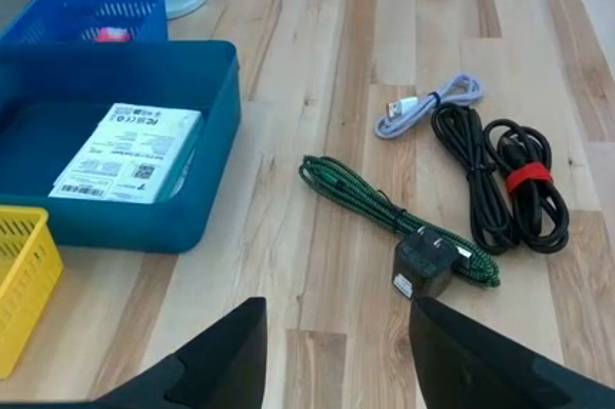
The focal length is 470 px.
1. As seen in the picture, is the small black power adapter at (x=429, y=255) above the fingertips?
yes
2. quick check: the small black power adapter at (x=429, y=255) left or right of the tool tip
right
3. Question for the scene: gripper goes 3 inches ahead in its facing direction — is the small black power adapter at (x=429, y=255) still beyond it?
yes
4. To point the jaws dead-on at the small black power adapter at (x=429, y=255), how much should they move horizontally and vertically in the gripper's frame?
2.7 inches to the right; 2.1 inches down
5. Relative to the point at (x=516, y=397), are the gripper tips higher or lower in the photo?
higher
